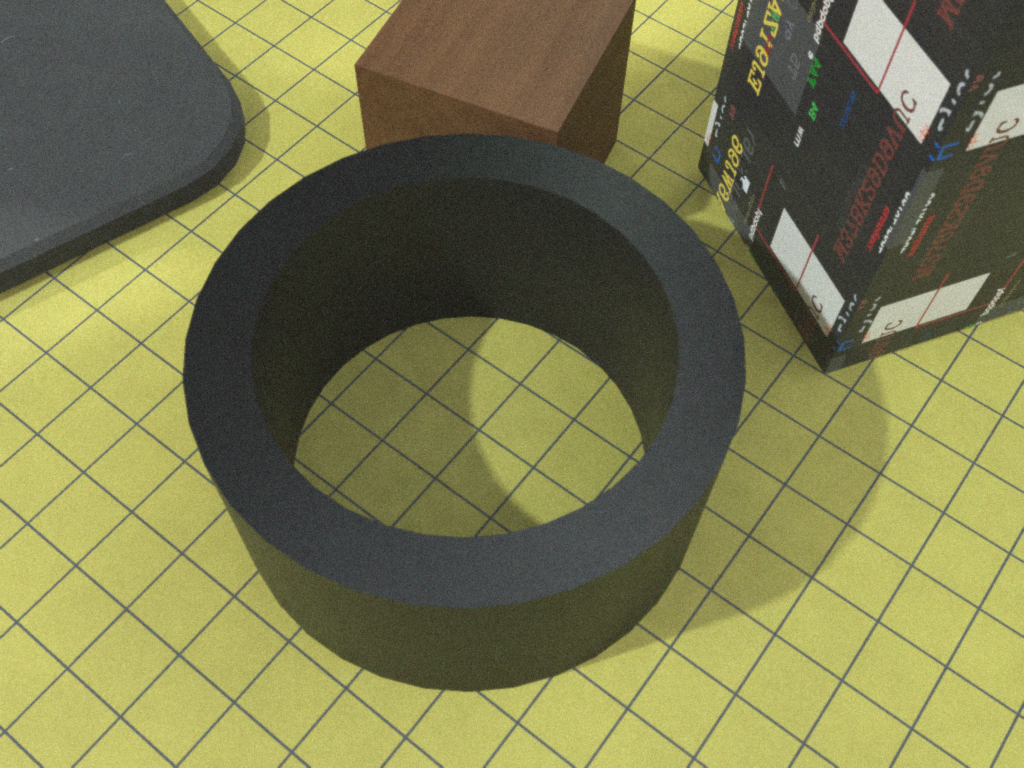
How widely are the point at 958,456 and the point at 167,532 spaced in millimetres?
170

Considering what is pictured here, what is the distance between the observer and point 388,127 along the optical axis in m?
0.240

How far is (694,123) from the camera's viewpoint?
0.935 feet

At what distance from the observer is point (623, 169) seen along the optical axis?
0.276 meters

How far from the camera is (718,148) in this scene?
26.1 cm

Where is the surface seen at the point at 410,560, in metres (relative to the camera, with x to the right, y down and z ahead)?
(-0.016, 0.028, 0.169)

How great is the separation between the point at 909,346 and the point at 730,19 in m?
0.116

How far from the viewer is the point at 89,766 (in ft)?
0.649

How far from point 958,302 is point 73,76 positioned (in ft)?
0.735

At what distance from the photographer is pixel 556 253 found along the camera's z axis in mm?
224

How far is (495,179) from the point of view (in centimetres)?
21.0

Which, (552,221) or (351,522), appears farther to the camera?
(552,221)

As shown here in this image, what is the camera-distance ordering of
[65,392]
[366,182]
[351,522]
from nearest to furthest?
[351,522] < [366,182] < [65,392]

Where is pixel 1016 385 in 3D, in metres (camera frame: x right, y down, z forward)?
(0.115, 0.000, 0.244)

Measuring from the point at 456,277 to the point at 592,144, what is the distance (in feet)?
0.160

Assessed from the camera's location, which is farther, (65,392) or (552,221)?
(65,392)

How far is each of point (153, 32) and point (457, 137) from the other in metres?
0.118

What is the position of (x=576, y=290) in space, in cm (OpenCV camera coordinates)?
(1.4, -2.0, 23.0)

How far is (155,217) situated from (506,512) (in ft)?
0.379

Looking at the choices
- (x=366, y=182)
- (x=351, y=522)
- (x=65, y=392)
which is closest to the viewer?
(x=351, y=522)

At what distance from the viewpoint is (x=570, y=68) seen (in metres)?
0.228

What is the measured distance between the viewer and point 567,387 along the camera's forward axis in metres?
0.242
